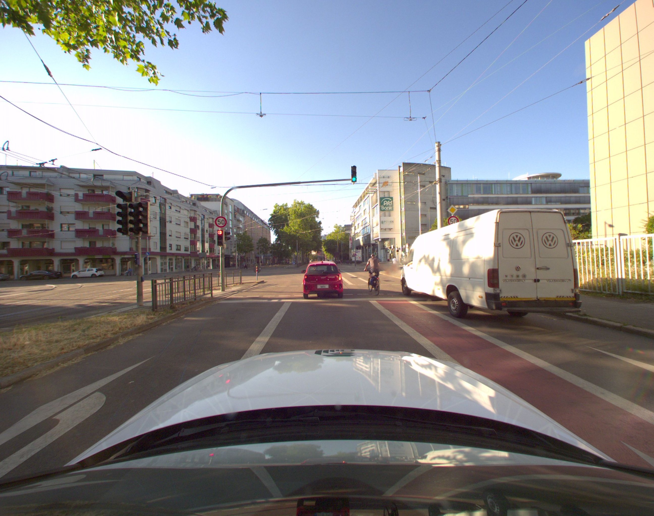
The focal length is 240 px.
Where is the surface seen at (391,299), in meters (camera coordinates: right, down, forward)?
(2.24, 1.60, 9.13)

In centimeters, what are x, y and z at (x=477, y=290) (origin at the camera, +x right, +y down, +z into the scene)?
(331, 77, 554)

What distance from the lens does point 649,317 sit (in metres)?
5.54

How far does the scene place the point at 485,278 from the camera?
5233 millimetres

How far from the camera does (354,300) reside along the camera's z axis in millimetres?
9046

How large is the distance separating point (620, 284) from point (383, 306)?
765cm

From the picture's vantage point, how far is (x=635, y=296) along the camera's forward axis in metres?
7.63

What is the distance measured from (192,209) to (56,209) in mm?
22307

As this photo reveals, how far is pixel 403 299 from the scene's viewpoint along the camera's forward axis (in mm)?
9402

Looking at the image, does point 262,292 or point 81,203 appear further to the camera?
point 81,203

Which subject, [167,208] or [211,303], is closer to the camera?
[211,303]

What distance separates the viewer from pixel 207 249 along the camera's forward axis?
220 ft

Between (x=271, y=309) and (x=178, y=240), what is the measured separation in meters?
54.6

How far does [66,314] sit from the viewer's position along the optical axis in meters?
8.26

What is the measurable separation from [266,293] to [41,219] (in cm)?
4859

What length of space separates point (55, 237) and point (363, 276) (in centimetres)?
4930

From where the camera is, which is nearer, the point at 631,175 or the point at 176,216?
the point at 631,175

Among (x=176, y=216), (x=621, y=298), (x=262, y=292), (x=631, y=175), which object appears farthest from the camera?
(x=176, y=216)

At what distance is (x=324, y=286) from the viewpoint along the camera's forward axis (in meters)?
9.34

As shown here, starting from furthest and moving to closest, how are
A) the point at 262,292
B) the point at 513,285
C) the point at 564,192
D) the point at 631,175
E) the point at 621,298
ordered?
the point at 564,192, the point at 631,175, the point at 262,292, the point at 621,298, the point at 513,285

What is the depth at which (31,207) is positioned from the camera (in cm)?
3795

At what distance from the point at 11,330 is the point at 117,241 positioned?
44.3 meters

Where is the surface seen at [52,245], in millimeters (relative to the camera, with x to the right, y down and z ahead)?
(-43779, -1779, 38315)
